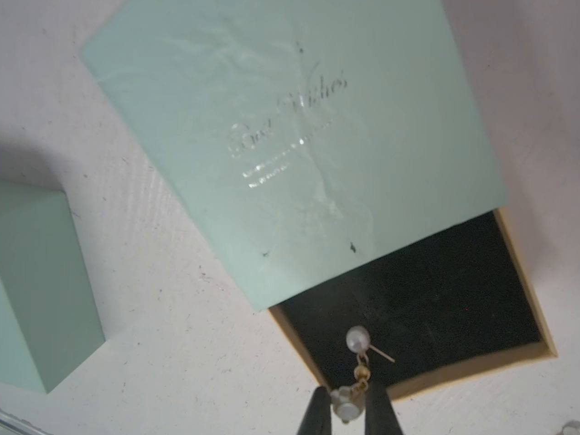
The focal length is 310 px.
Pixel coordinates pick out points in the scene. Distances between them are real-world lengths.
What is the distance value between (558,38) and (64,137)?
0.197 metres

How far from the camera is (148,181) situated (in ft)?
0.480

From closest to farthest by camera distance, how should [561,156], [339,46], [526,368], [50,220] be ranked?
[339,46] → [561,156] → [526,368] → [50,220]

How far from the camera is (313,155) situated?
0.091m

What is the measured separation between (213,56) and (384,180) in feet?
0.192

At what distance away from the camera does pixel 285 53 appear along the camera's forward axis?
8.3 cm

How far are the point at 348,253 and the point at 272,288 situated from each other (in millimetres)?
31

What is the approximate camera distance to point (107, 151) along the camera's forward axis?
0.146 m

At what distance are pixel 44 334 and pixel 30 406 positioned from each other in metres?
0.135

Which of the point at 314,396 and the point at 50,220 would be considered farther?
the point at 50,220

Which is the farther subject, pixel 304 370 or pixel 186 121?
pixel 304 370

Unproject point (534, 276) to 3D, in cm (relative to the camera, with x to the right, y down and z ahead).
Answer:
(10.3, 2.3, 11.9)

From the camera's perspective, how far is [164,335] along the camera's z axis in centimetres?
18.3

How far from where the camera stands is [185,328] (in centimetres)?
17.7

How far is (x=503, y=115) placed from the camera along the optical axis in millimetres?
102

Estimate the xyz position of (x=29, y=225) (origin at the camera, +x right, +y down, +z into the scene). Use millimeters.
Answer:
(-115, 3, 148)

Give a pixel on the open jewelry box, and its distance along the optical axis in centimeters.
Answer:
[297,130], 8.9 centimeters

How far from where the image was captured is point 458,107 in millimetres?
76
